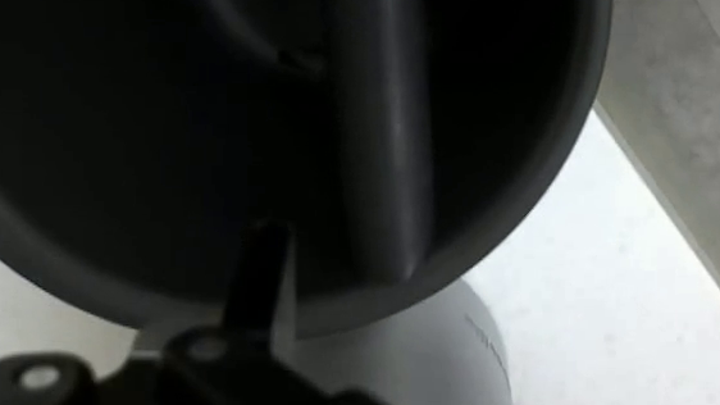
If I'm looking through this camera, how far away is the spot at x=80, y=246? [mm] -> Estimated at 249 mm.
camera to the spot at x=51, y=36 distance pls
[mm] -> Depth: 271 mm.
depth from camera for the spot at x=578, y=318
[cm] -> About 43.0 cm.
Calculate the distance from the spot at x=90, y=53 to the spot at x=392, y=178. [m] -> roughly 0.109 m
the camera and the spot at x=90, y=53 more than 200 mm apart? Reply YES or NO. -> YES.
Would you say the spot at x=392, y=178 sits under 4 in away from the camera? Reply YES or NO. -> NO.
